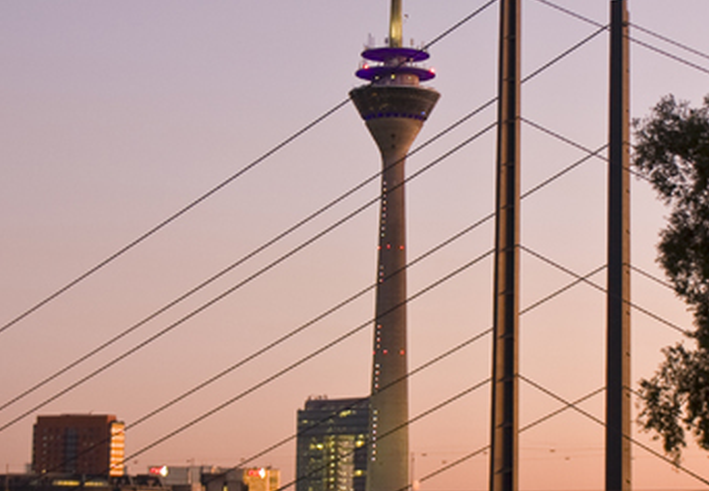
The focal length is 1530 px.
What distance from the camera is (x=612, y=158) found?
69.5 meters

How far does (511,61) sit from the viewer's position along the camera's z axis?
71.8 m

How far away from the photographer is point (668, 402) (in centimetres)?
2971

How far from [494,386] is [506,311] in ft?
11.2

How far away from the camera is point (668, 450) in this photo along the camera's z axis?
30095mm

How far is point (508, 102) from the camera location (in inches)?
2779

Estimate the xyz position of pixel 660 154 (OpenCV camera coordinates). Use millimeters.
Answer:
(5810, -1730, 29090)

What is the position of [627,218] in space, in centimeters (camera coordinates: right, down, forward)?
(1228, -121, 6892)

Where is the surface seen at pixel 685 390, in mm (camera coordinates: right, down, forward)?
(6343, 2786, 29289)

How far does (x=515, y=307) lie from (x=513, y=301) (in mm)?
310

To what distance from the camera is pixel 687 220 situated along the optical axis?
28691 mm

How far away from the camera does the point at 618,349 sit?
6751 centimetres

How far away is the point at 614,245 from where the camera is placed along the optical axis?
68.8 m

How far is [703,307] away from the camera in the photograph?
2818 centimetres
